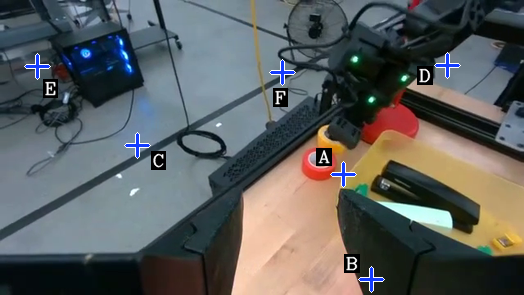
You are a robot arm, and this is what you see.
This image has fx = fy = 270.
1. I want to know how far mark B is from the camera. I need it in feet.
It's roughly 0.3 ft from the lens.
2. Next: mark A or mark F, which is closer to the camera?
Mark A, by the look of it.
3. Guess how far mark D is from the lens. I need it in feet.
8.3 ft, roughly.
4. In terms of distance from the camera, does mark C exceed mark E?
No.
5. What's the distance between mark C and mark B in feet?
Roughly 6.2 ft.
